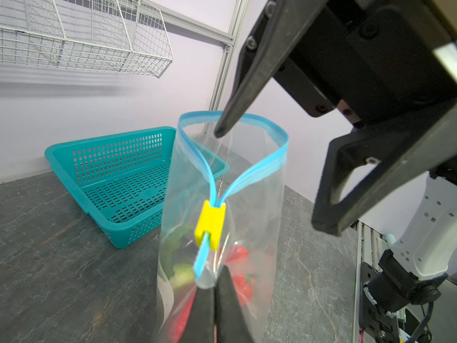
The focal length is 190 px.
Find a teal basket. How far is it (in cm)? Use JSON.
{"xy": [112, 170], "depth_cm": 51.3}
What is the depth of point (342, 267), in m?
0.51
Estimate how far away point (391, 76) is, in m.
0.10
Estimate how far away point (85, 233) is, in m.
0.38
